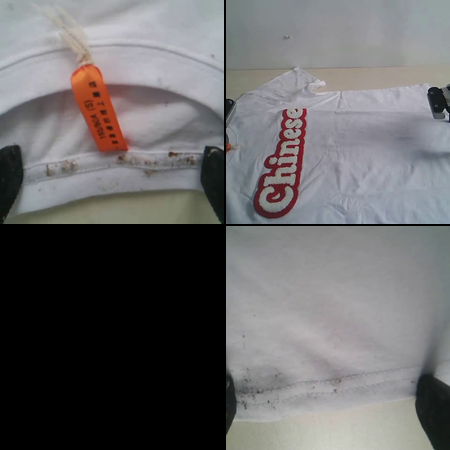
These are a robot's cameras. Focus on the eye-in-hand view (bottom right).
If the end effector should aim straight at the stitched hem at [331, 387], what in-plane move is needed?
right by 0.1 centimeters; up by 0.2 centimeters

Distance of the stitched hem at [331, 387] from the lens?
(A) 12.1 centimeters (B) 2.8 centimeters (C) 5.8 centimeters
A

